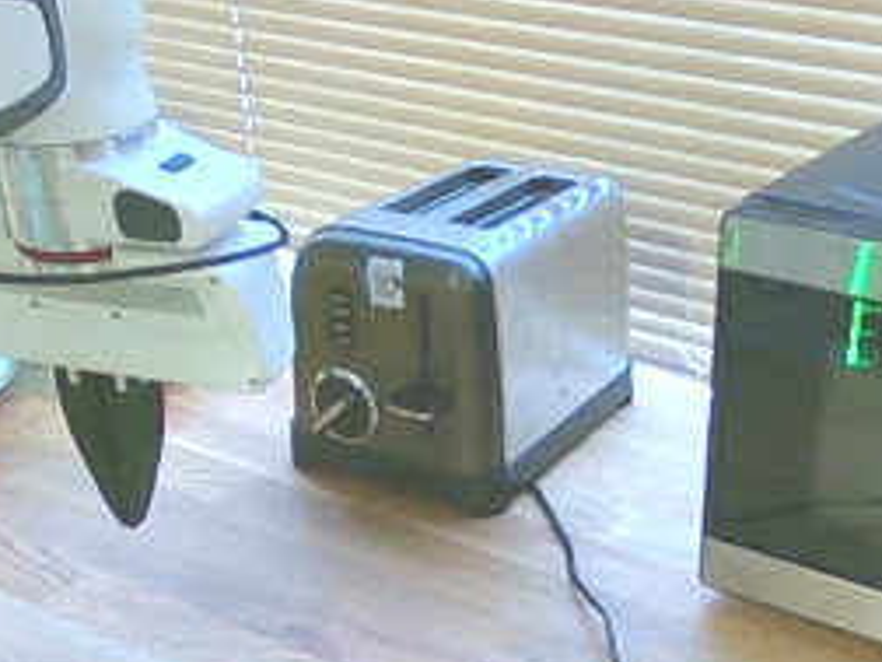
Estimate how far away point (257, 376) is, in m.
0.663
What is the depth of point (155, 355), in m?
0.674
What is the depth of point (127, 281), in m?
0.659
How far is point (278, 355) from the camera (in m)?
0.667
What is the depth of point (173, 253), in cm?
63.0
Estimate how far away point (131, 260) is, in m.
0.636
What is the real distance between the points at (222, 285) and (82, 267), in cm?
8.0
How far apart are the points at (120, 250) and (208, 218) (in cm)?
5.1
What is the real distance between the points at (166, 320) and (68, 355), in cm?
6.5
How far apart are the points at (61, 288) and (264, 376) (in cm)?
11.0
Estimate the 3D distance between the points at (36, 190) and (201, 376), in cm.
11.2
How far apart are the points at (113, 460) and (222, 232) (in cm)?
16.4
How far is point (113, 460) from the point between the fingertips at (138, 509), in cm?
3.8
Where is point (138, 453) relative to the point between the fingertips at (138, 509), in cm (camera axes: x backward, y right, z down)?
3.6, 1.1, -2.9
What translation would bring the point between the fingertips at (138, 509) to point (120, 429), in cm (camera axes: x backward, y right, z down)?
4.1, 0.4, -4.1
